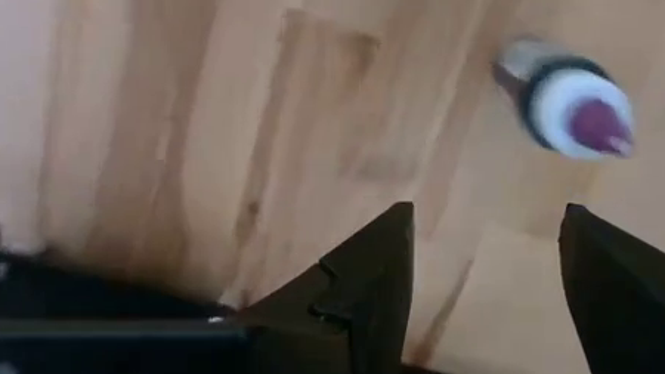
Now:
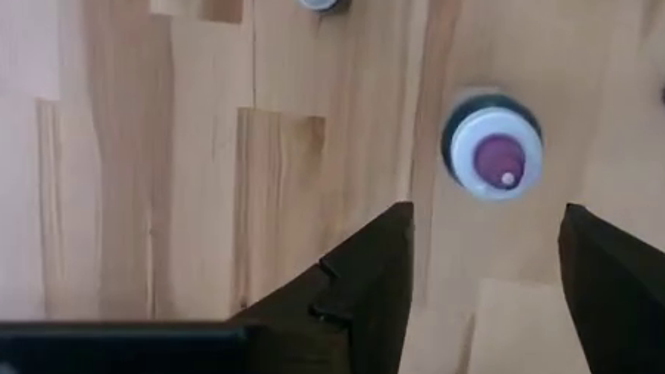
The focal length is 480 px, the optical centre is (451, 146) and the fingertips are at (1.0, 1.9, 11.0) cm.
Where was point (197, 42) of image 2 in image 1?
out of view
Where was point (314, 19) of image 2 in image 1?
out of view
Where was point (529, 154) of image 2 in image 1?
[626, 124]
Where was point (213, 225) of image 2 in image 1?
[238, 122]
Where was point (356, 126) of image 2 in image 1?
[406, 54]
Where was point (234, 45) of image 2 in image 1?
out of view
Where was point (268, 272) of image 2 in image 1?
[286, 182]
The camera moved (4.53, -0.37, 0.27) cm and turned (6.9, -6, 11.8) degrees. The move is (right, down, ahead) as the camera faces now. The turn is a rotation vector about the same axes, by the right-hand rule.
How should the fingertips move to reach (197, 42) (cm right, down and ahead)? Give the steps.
Same point in image 1: out of view, so can't triangulate
Depth by eye ≈ 23.6 cm
Right of the camera = (x − centre x) × depth / focal length = (197 − 451) × 23.6 / 480 = -12.5 cm
Down from the camera = (y − centre y) × depth / focal length = (42 − 146) × 23.6 / 480 = -5.1 cm
Offset = (right, down, depth) − fingertips = (-12.5, -5.1, 23.6) − (1.0, 1.9, 11.0) = (-13.5, -7.0, 12.6) cm
Is that point where the fingertips would close? no
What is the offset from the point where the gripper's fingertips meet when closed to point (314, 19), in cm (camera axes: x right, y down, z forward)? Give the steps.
Same point in image 1: out of view, so can't triangulate
Depth by eye ≈ 23.5 cm
Right of the camera = (x − centre x) × depth / focal length = (314 − 451) × 23.5 / 480 = -6.7 cm
Down from the camera = (y − centre y) × depth / focal length = (19 − 146) × 23.5 / 480 = -6.2 cm
Offset = (right, down, depth) − fingertips = (-6.7, -6.2, 23.5) − (1.0, 1.9, 11.0) = (-7.7, -8.1, 12.5) cm
Is that point where the fingertips would close? no
